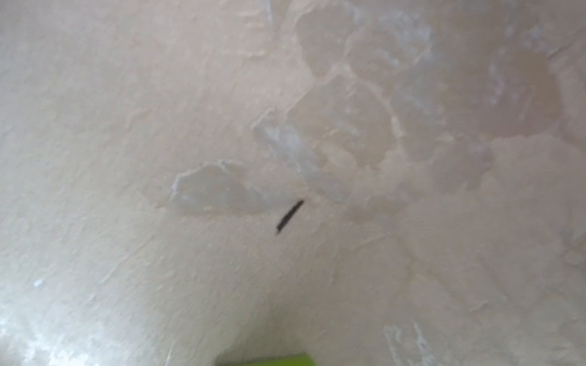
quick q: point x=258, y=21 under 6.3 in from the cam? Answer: Yes.
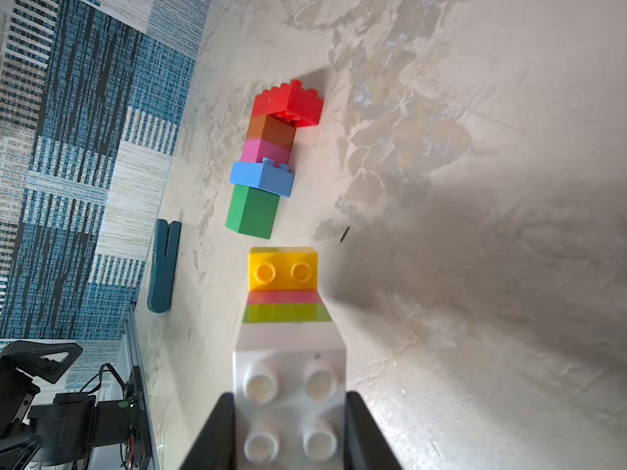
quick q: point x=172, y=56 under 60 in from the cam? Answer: Yes.
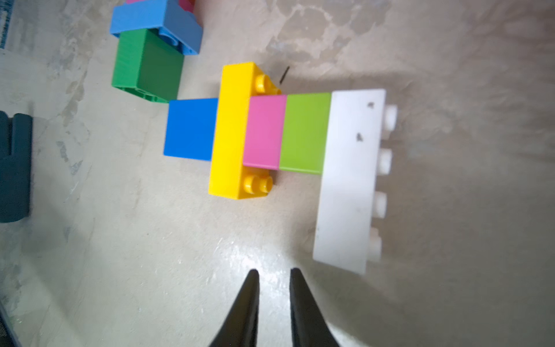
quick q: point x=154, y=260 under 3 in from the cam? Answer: No.
